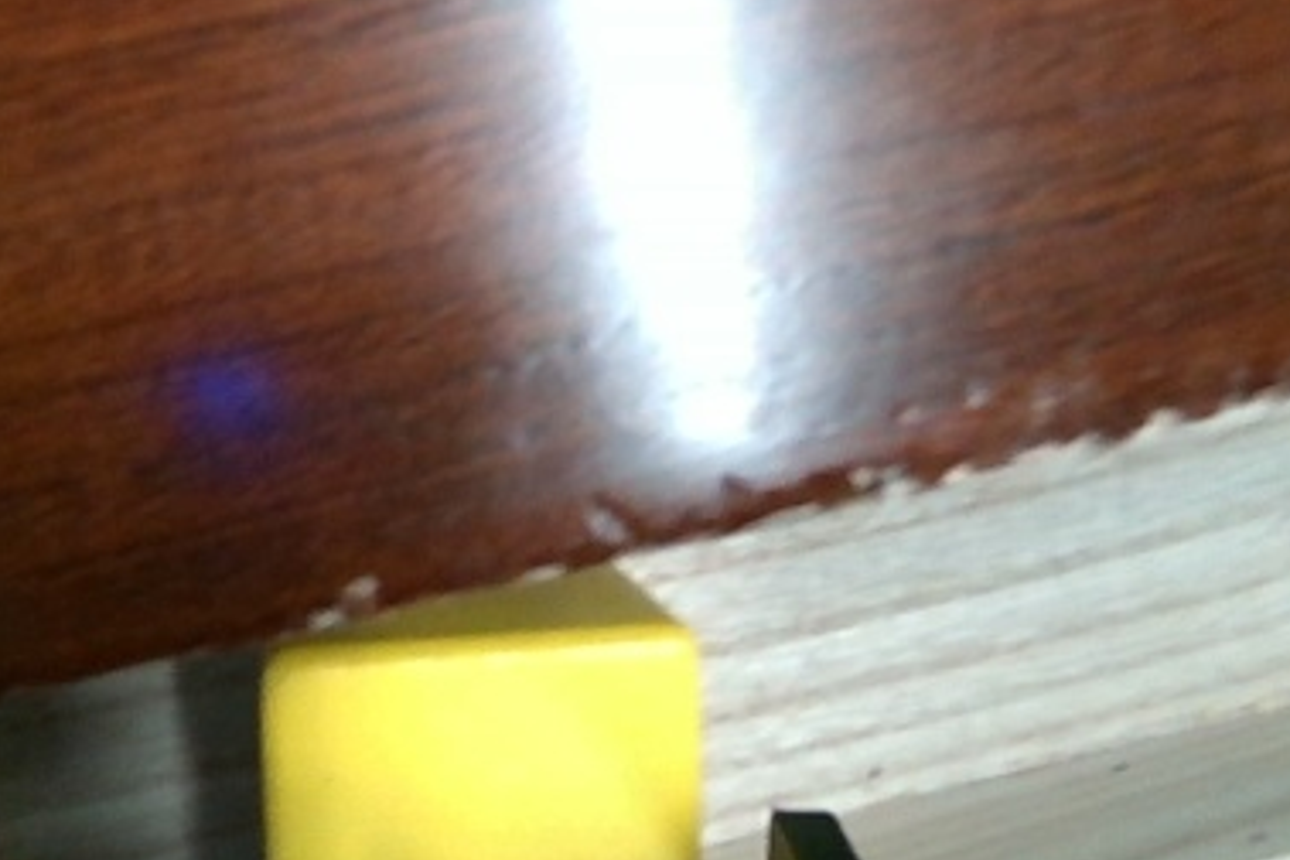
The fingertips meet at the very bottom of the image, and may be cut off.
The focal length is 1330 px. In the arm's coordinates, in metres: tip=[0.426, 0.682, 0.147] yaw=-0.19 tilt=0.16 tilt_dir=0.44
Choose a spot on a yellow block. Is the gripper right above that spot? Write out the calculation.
Yellow block: pixel (482, 755)
Where the gripper would land: (392, 840)
Offset right in the image ≈ 0.009 m
Offset up in the image ≈ 0.018 m
Image right, in the arm's axes = (cos(yaw), sin(yaw)) = (cos(-0.19), sin(-0.19)) = (0.982, -0.189)
Image up, in the arm's axes = (-sin(yaw), cos(yaw)) = (0.189, 0.982)
Move = offset right × image right + offset up × image up = 0.009 × (0.982, -0.189) + 0.018 × (0.189, 0.982) = (0.012, 0.016) m
New position = tip + move = (0.426, 0.682) + (0.012, 0.016) = (0.438, 0.698) m
Length of the move = √(0.012² + 0.016²) = 0.02000 m
Lined up (within 0.02 m)? 0.02000 ≥ 0.02, so no
